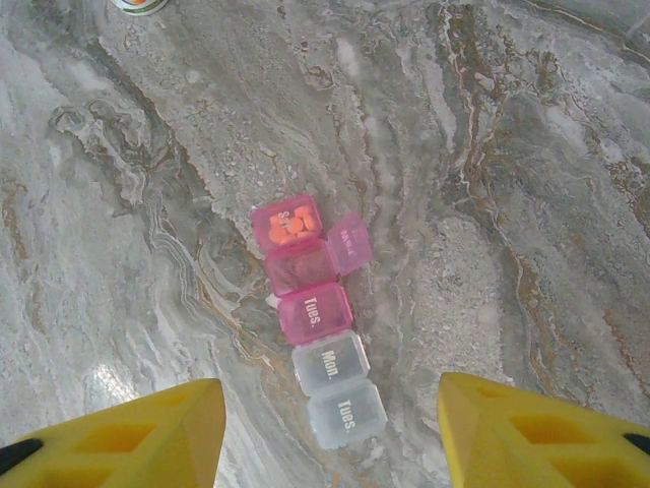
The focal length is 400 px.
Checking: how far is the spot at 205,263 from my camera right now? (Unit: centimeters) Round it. Approximately 26 centimeters.
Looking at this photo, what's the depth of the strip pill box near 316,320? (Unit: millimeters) It's 228 millimeters away.
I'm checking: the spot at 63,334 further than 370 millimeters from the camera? no
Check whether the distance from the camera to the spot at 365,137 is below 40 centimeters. yes
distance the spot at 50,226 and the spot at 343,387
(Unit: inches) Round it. roughly 9 inches
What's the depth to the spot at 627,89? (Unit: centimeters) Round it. Roughly 26 centimeters from the viewpoint.
